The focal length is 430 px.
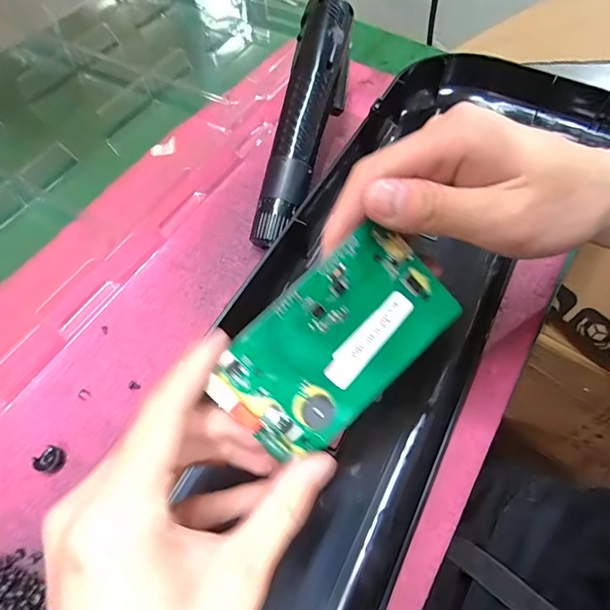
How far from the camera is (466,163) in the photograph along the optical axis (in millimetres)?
168

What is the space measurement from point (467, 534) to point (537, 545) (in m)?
0.058

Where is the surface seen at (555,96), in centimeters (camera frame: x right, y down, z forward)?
(21.4, -17.8, 36.7)

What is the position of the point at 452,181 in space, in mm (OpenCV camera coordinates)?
(61, -51, 177)

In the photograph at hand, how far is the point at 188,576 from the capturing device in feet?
0.435

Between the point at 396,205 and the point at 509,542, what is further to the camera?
the point at 509,542

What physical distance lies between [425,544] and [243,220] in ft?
0.815

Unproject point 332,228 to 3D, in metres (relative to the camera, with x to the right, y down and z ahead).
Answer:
(0.012, -0.033, 0.186)

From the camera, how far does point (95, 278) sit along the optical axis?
11.87 inches

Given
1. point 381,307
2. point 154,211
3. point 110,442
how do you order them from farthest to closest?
point 154,211 > point 110,442 > point 381,307

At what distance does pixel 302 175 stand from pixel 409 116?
6.27 inches

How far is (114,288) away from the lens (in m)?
0.302

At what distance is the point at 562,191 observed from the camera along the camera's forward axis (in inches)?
6.62

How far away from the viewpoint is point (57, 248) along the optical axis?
0.326 meters

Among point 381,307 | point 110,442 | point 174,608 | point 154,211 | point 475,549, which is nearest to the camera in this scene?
point 174,608

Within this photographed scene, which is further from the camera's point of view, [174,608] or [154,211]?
[154,211]

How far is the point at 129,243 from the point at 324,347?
20.0cm

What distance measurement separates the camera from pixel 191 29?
1.635 feet

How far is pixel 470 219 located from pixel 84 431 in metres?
0.240

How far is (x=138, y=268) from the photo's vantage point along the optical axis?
31.1 cm

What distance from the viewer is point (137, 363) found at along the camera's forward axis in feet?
0.907

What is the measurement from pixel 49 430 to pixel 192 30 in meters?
0.466
